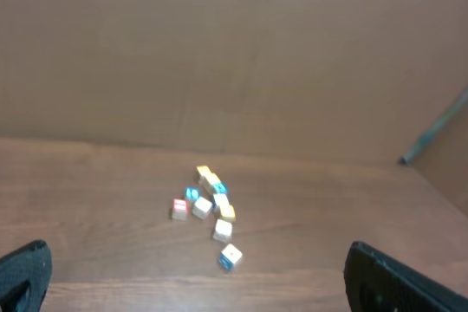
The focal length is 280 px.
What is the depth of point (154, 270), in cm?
50.8
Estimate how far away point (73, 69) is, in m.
0.619
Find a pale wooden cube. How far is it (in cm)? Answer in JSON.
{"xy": [203, 204], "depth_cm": 61.4}
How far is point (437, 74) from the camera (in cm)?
77.0
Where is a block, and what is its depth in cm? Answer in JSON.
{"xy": [231, 255], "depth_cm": 53.2}
